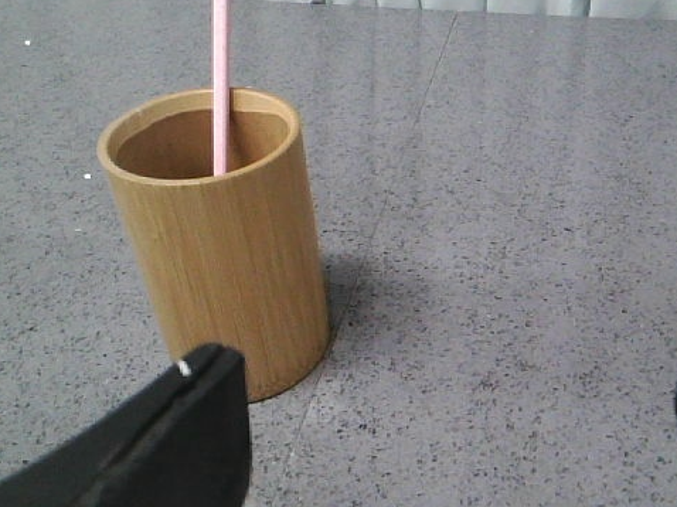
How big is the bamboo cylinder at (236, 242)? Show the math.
Actual size ≈ 15.0 cm
Opposite edges: (183, 92), (288, 387)
Size in pixels = √((288 − 183)² + (387 − 92)²) = 313 px
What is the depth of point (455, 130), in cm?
54.9
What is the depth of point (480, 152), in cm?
52.3
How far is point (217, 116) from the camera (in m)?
0.320
